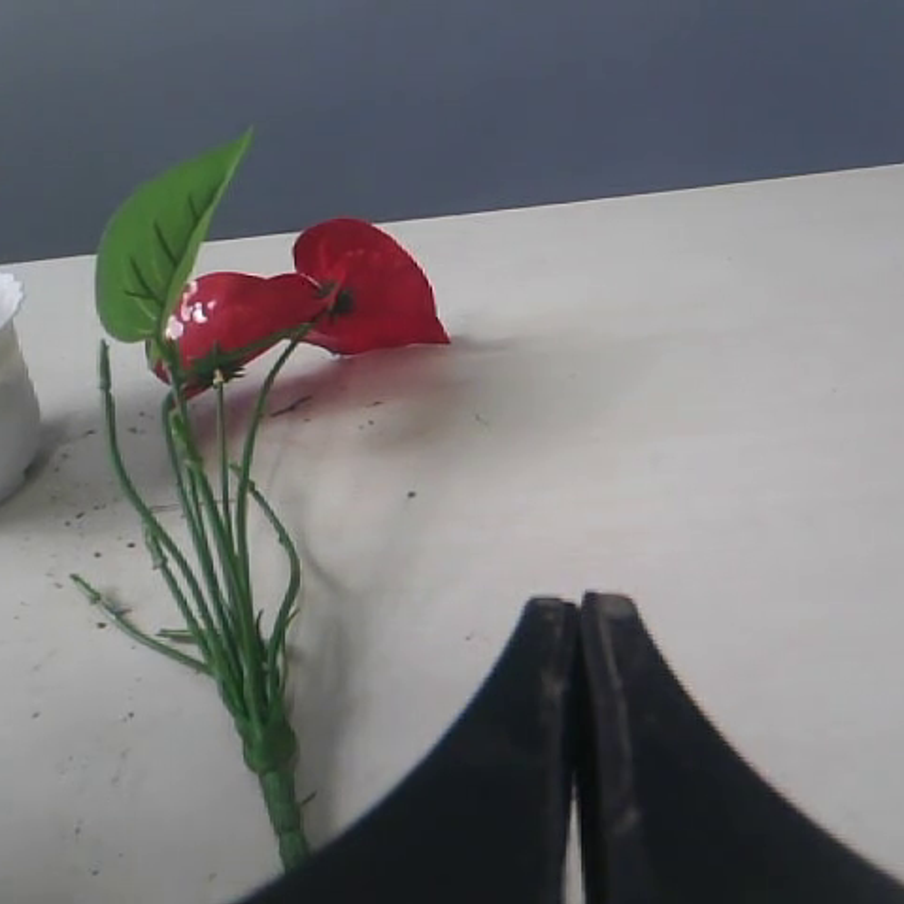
| the flower seen at (384, 306) depth value | 52.6 centimetres |
| the flower seen at (384, 306) sideways correction | left: 10.8 centimetres |
